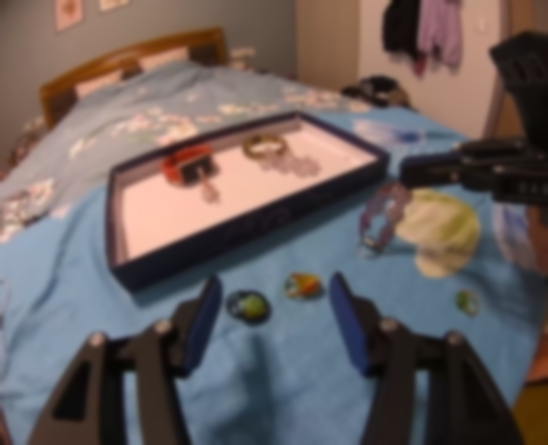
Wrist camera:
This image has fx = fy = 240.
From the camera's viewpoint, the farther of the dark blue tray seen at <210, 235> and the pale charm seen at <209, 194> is the pale charm.
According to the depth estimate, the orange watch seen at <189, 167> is 256mm from the camera.
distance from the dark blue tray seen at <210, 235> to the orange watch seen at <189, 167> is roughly 121mm
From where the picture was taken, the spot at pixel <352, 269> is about 173mm away.
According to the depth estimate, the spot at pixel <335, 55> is 1786mm from the camera.
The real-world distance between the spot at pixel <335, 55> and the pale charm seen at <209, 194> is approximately 2261mm.
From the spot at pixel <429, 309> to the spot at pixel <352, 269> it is 69mm.
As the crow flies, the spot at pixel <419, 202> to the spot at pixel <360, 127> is 216mm.
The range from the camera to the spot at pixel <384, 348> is 66mm.
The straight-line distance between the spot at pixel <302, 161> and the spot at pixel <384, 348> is 254mm.
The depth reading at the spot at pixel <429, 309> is 140mm.
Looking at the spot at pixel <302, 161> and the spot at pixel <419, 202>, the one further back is the spot at pixel <302, 161>.
